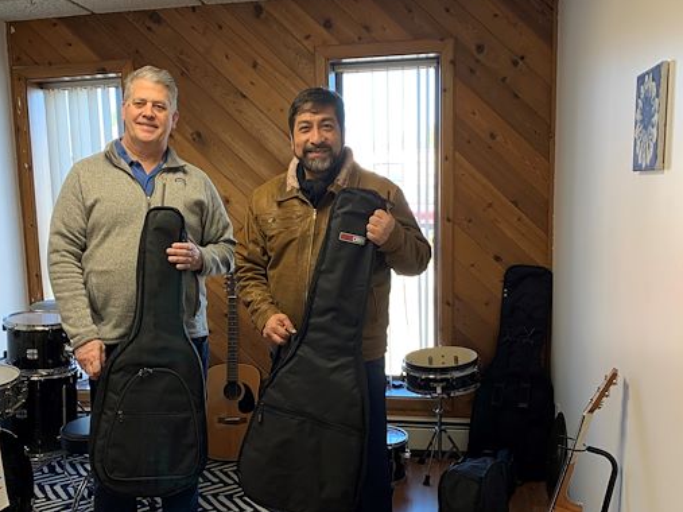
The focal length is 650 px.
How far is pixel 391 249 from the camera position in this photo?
1657 mm

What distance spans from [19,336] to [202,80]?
143 cm

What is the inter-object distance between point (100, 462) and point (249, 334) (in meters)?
1.51

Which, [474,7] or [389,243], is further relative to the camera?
[474,7]

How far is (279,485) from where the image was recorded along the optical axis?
162 cm

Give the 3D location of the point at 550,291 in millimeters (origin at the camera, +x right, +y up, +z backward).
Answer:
(914, -156, -2918)

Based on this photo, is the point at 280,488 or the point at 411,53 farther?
the point at 411,53

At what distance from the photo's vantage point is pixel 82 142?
3294 mm

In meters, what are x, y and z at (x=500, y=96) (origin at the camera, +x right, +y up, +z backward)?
(0.70, 0.70, -2.90)

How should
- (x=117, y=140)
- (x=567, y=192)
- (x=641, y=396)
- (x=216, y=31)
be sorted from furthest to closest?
(x=216, y=31) → (x=567, y=192) → (x=117, y=140) → (x=641, y=396)

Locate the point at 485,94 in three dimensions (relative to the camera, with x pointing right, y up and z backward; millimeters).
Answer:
(635, 714, -2914)

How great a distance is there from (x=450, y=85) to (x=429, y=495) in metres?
1.76

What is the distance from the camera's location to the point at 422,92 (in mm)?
3067

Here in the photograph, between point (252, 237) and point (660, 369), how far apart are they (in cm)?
106

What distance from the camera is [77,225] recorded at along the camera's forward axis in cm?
173

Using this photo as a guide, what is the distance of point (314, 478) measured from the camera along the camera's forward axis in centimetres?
161

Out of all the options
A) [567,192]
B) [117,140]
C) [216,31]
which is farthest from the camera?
[216,31]

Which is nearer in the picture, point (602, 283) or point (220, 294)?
point (602, 283)

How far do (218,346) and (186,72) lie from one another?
4.46 feet

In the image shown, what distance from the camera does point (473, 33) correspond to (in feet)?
9.45

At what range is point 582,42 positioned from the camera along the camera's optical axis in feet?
7.31

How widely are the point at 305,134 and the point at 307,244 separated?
292 millimetres

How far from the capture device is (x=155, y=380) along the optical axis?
1.70 meters
